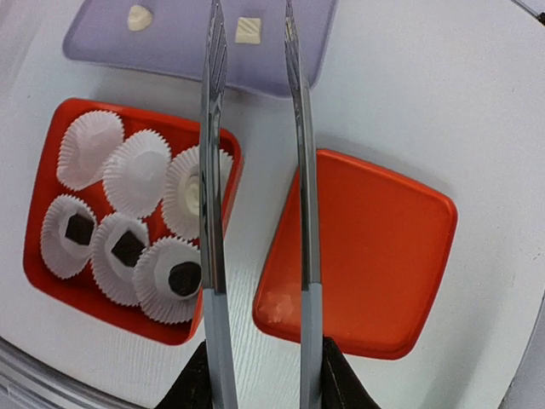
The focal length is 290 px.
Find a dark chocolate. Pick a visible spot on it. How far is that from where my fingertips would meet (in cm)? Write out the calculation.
Where the fingertips would meet: pixel (264, 354), depth ≈ 9.3 cm
Dark chocolate: pixel (184, 277), depth ≈ 26.3 cm
Forward = object depth − fingertip depth = 26.3 − 9.3 = 17.0 cm
Right of the fingertips ≈ -7.7 cm
Down from the fingertips ≈ 1.6 cm
Total distance = √(forward² + right² + down²) = √(17.0² + (-7.7)² + 1.6²) = 18.7 cm
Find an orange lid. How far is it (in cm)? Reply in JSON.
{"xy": [387, 226], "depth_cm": 27.9}
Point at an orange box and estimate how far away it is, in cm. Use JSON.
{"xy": [78, 291], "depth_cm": 24.3}
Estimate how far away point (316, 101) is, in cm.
27.8
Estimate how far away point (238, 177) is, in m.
0.250
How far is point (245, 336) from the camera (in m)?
0.275
